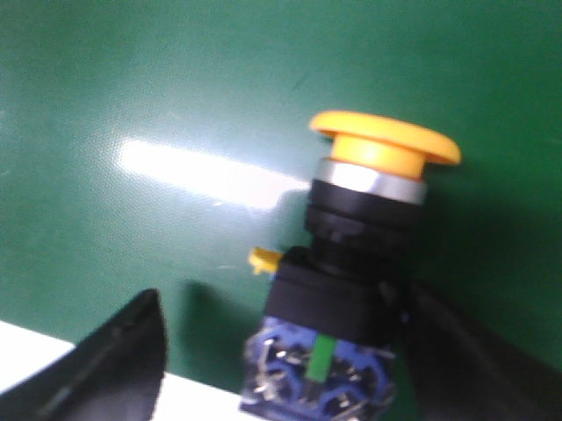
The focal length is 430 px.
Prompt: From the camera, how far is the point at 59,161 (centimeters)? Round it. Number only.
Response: 14

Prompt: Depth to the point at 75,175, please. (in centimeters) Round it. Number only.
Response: 13

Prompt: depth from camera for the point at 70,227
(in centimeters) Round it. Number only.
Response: 13

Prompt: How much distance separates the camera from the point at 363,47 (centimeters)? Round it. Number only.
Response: 12

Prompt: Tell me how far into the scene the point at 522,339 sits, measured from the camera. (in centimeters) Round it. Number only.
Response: 12

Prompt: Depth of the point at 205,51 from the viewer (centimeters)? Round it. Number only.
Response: 13

